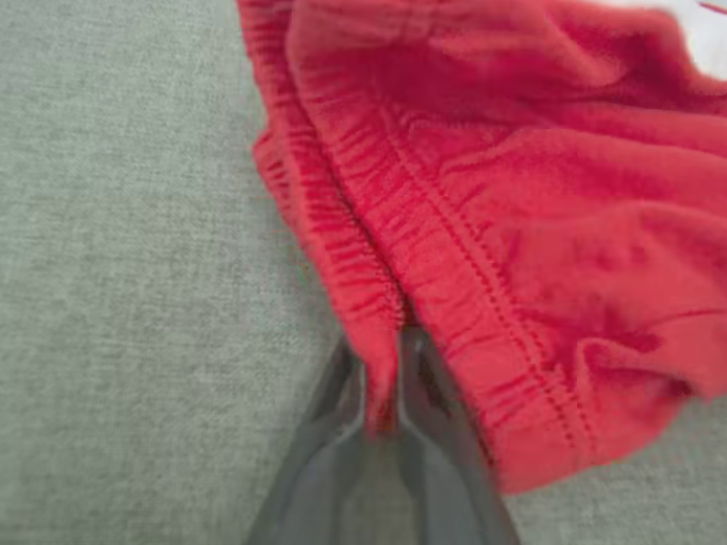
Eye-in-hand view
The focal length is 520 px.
What is the distance between the camera and the spot at column 350, row 256? No need to be exact. Answer: 0.10 m
Which one's nearer, the spot at column 636, row 474 or the spot at column 158, row 40? Answer: the spot at column 636, row 474
Depth of the spot at column 60, row 19 from the viewer? No need to be exact. Answer: 0.14 m
Give me the depth of the spot at column 560, row 541. No need to be exact. Answer: 0.09 m
what is distance of the spot at column 194, row 436 to the camera
No need to be exact. Answer: 0.09 m
In this picture, how far from the camera is the spot at column 35, row 217? No need to be exact. Answer: 0.10 m
Please give distance of the spot at column 350, row 256 from the spot at column 194, row 436. No need to be exact. Answer: 0.04 m
